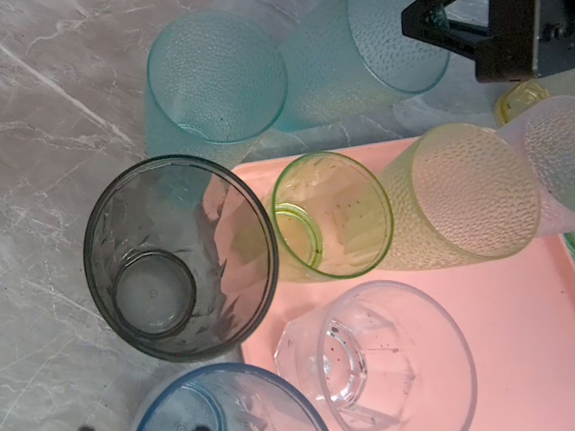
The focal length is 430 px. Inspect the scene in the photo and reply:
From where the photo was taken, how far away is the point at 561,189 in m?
0.31

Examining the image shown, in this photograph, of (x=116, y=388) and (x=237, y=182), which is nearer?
(x=237, y=182)

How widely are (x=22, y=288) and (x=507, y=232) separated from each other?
0.978 ft

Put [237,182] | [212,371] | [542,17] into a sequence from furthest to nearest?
[542,17] > [237,182] > [212,371]

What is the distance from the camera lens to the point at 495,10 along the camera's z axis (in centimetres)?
23.8

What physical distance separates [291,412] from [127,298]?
0.16m

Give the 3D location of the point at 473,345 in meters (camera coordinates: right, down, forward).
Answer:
(0.125, 0.089, 0.380)

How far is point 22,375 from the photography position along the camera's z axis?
0.832 ft

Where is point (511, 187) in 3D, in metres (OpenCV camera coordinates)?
(0.118, -0.015, 0.300)

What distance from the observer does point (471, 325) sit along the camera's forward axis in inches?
15.16

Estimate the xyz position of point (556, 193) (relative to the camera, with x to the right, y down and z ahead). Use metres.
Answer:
(0.143, -0.013, 0.310)

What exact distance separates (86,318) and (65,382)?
4.1 cm

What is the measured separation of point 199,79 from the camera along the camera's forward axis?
0.23 m

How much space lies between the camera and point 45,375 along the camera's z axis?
0.26 meters

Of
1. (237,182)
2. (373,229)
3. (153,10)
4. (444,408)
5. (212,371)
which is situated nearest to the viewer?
(212,371)

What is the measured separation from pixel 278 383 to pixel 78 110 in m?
0.25

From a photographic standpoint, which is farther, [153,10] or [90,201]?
[153,10]

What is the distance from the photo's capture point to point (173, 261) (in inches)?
12.04

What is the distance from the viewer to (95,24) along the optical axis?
341 mm

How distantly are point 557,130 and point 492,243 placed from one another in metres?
0.09

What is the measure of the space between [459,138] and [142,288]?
21.7cm

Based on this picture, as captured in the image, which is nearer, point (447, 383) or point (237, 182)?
point (237, 182)

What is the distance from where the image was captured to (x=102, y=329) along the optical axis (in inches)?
11.10
